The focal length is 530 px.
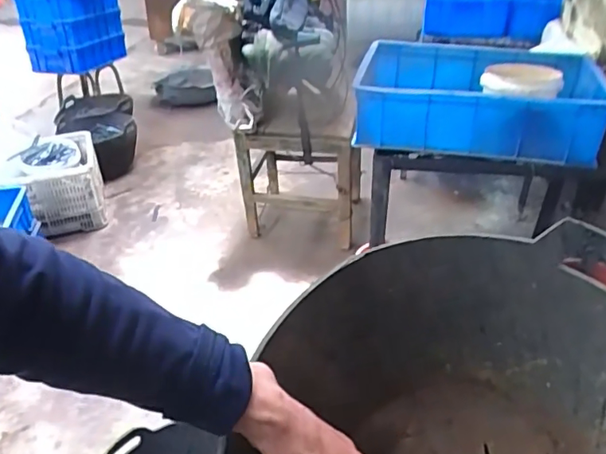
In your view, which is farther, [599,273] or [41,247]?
[599,273]

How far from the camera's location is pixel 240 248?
2.05 metres

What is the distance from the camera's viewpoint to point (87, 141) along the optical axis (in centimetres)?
246.2

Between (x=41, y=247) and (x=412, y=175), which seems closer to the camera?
(x=41, y=247)

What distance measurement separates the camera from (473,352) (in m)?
0.60

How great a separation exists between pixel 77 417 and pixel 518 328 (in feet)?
4.11

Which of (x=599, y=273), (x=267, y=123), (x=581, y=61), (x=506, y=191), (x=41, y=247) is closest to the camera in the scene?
(x=41, y=247)

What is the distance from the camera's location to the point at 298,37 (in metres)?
1.72

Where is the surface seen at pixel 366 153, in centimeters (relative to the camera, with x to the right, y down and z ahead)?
(26.7, -31.0, 224.1)

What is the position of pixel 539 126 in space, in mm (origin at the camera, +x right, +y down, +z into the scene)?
(480, -205, 1095)

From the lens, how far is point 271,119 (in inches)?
70.71

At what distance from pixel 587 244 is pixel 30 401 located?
60.11 inches

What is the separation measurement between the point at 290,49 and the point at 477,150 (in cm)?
82.1

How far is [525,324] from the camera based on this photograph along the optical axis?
21.90 inches

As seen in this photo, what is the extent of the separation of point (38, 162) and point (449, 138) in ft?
5.75

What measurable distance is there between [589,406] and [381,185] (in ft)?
2.48

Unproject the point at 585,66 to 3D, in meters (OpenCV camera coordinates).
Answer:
(0.664, -0.378, 1.269)

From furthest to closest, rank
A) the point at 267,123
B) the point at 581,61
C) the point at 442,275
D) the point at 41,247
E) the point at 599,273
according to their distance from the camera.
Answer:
the point at 267,123 > the point at 581,61 > the point at 442,275 > the point at 599,273 > the point at 41,247

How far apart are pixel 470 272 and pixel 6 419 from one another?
144.6 centimetres

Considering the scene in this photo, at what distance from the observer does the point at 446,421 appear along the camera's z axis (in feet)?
1.99

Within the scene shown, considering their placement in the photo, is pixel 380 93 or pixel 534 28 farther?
pixel 534 28

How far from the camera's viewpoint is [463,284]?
21.51 inches

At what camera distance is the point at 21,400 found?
150.1 centimetres
